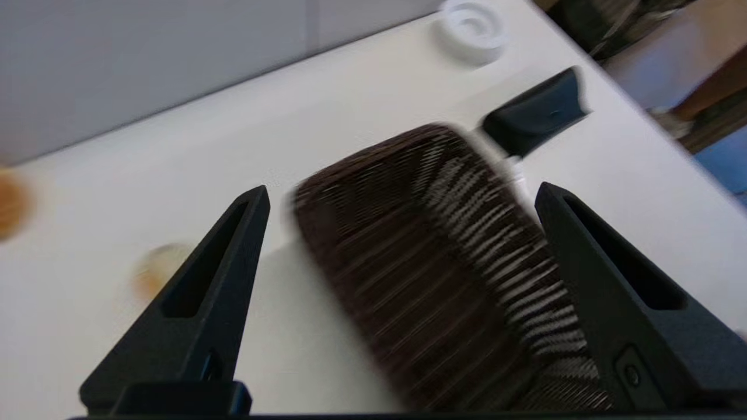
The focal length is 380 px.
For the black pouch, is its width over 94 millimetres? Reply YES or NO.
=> NO
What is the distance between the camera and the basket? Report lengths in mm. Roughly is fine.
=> 420
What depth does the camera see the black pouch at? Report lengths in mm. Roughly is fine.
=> 498
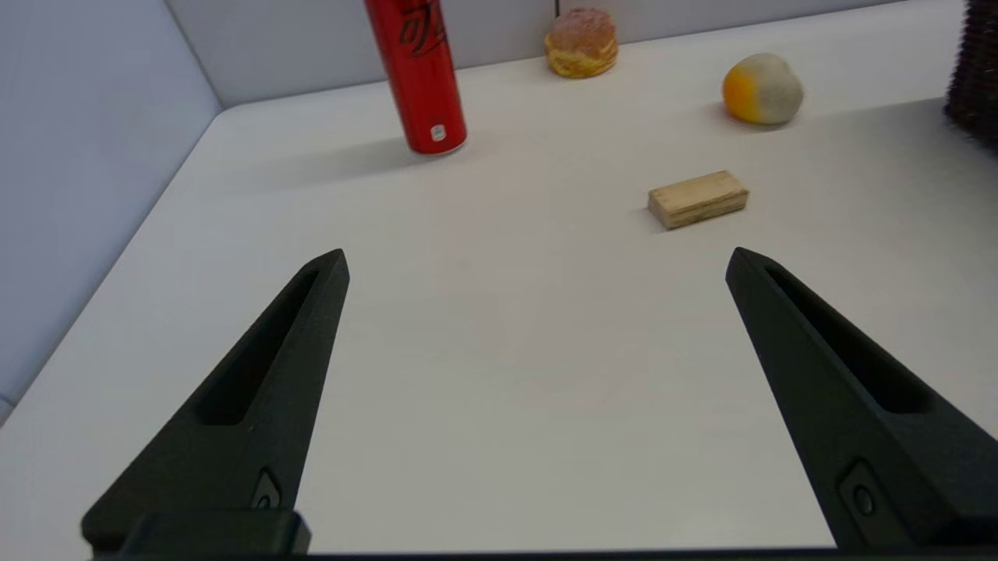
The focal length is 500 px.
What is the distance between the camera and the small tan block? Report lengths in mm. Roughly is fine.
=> 347
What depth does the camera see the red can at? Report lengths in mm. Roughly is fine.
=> 407
